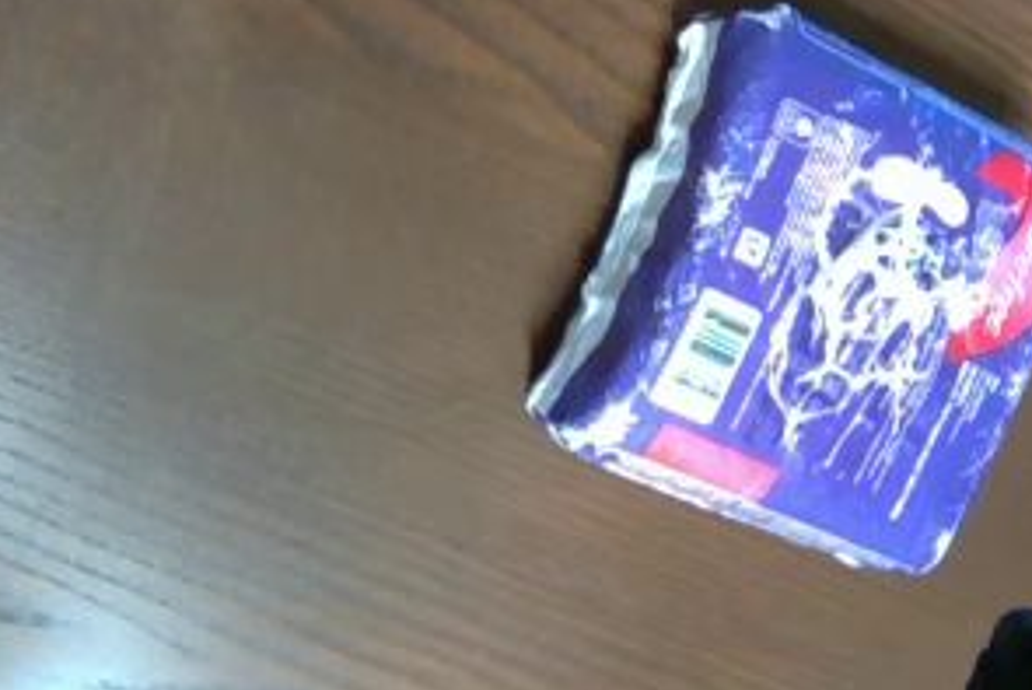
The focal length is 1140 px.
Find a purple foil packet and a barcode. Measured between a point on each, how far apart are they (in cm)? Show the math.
Purple foil packet: at (844, 250), depth: about 30.0 cm
Barcode: at (704, 362), depth: about 29.6 cm
Offset across the image: about 4.8 cm
Depth offset = 30.0 - 29.6 = 0.4 cm
Total distance = sqrt(offset across the image^2 + depth offset^2) = sqrt(4.8^2 + 0.4^2) = 4.8 cm
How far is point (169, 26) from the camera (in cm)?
30.7
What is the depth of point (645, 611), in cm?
36.6
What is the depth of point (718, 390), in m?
0.298
